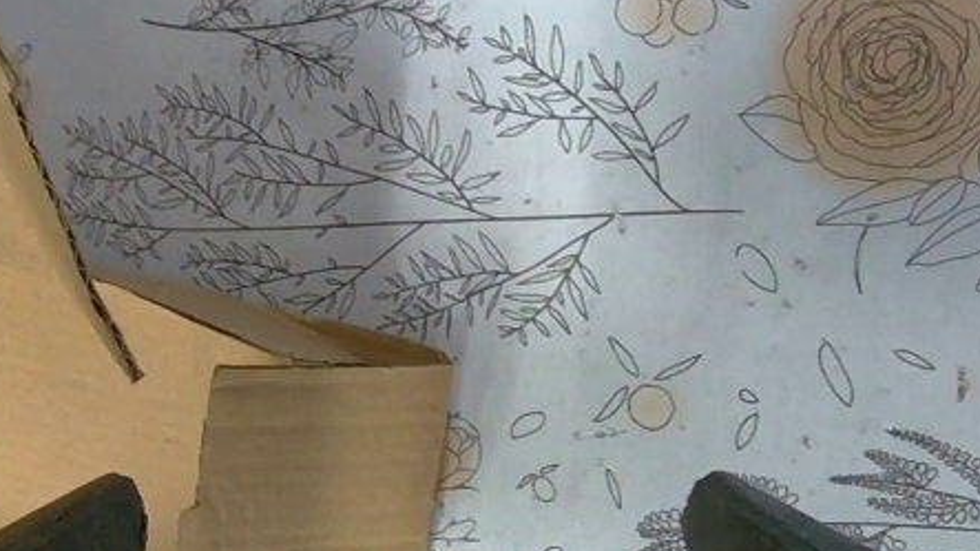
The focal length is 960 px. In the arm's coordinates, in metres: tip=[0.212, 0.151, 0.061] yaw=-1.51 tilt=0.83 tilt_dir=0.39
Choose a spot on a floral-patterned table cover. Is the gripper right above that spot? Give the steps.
Floral-patterned table cover: pixel (810, 136)
Where the gripper would land: (508, 439)
Error right in the image: about 0.059 m
Error up in the image: about 0.060 m
Image right, in the arm's axes = (cos(yaw), sin(yaw)) = (cos(-1.51), sin(-1.51)) = (0.061, -0.998)
Image up, in the arm's axes = (-sin(yaw), cos(yaw)) = (0.998, 0.061)
Move = error right * image right + error up * image up = 0.059 * (0.061, -0.998) + 0.060 * (0.998, 0.061) = (0.063, -0.055) m
Target = tip + move = (0.212, 0.151) + (0.063, -0.055) = (0.275, 0.096) m
Distance to move = sqrt(0.063^2 + (-0.055)^2) = 0.084 m
Lined up (within 0.02 m)? 0.084 >= 0.02, so no
